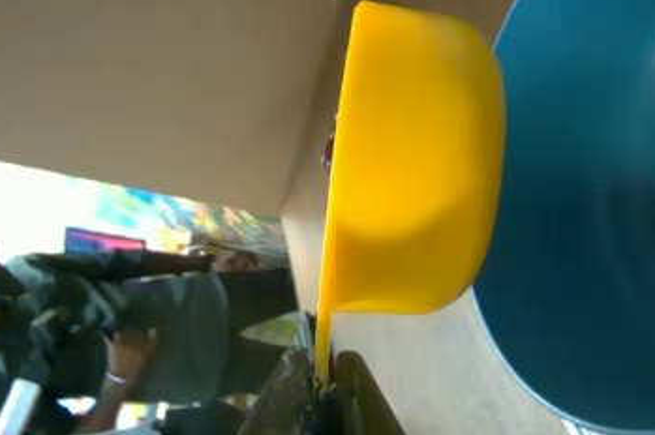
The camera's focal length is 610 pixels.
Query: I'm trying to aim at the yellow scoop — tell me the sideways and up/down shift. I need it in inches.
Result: 0.6 to the right and 1.1 up
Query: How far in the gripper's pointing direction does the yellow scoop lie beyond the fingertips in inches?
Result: 0.8
